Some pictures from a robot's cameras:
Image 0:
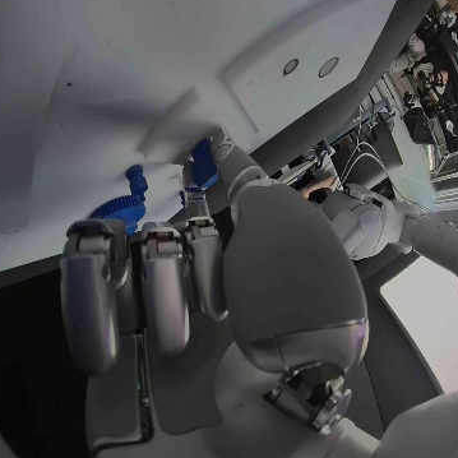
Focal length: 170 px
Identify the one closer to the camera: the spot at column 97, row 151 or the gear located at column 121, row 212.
The spot at column 97, row 151.
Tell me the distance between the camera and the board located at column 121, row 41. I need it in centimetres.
3.9cm.
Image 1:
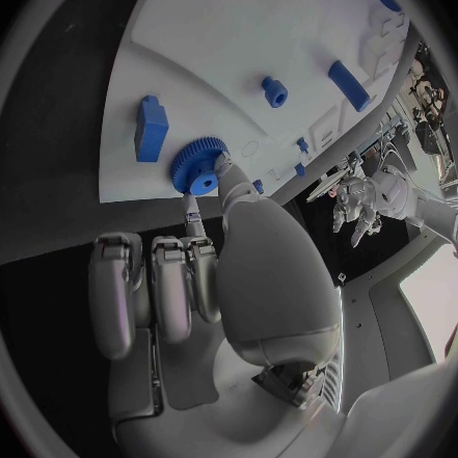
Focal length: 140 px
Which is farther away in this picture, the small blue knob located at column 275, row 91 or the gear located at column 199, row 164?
The gear.
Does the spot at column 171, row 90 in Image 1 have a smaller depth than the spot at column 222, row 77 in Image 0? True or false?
True.
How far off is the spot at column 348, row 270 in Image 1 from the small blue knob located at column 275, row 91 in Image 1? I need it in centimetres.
314.8cm.
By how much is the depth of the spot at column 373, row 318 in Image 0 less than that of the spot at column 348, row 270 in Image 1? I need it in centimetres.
65.8cm.
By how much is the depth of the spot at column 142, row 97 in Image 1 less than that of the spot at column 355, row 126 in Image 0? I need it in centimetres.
87.3cm.
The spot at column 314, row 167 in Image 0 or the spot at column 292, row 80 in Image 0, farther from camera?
The spot at column 314, row 167 in Image 0.
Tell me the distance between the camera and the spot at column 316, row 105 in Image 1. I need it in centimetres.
12.2cm.
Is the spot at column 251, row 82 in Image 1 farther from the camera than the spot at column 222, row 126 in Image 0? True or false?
False.
